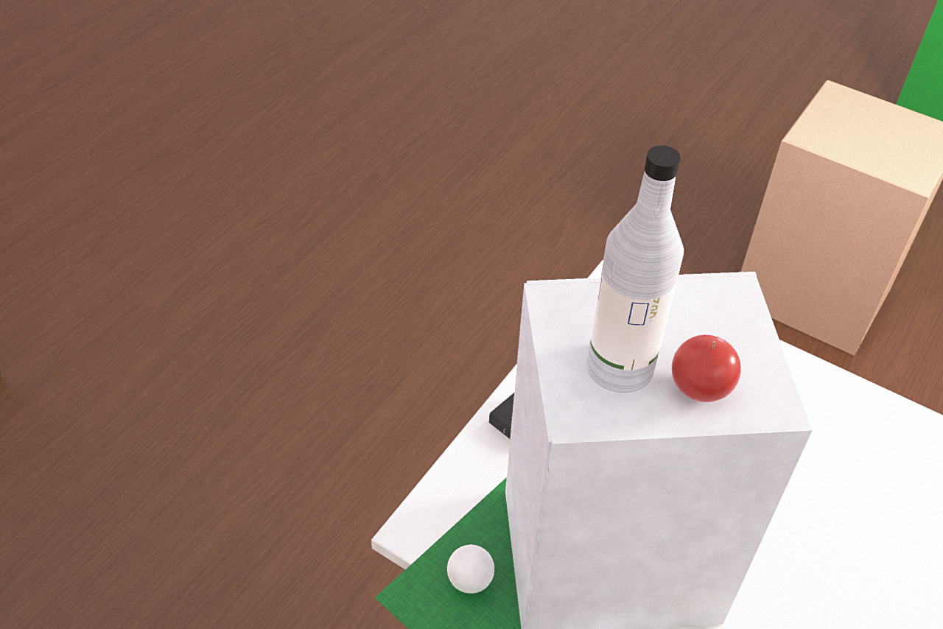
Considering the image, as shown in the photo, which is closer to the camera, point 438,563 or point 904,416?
point 438,563

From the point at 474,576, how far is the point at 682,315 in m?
0.485

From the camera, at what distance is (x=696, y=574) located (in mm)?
1336

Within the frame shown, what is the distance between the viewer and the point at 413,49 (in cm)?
386.5

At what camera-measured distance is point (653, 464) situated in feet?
3.721

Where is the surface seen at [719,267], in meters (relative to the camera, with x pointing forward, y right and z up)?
(3.142, 0.749, 0.141)

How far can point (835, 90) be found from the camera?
275.1cm

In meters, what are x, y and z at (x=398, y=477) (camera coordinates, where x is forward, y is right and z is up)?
(2.617, -0.183, -0.411)

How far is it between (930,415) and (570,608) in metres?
0.739

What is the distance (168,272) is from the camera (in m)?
3.074

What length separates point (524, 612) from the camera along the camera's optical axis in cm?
139.8

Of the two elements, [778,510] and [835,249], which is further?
[835,249]

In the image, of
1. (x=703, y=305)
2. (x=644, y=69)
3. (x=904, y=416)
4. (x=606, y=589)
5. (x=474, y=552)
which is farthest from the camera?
(x=644, y=69)

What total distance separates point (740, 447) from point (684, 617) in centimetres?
41.1

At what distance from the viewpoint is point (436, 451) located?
267.2 cm

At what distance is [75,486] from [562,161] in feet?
5.955

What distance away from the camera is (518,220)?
325.9 centimetres
